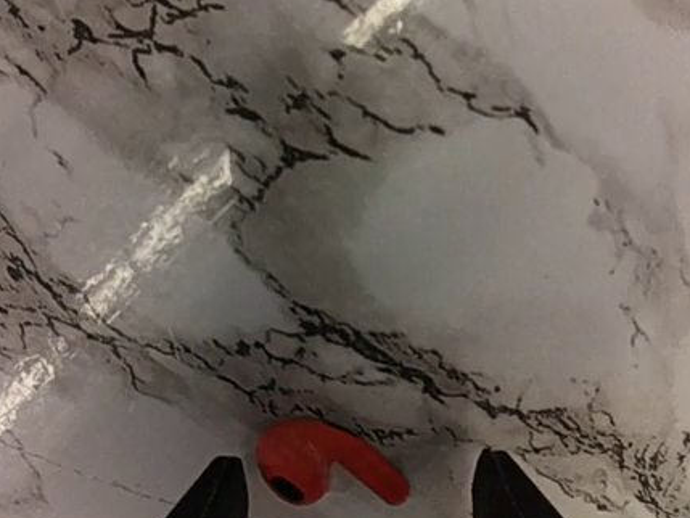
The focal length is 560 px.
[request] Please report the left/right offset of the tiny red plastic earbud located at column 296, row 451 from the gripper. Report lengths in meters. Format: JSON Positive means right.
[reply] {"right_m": -0.012}
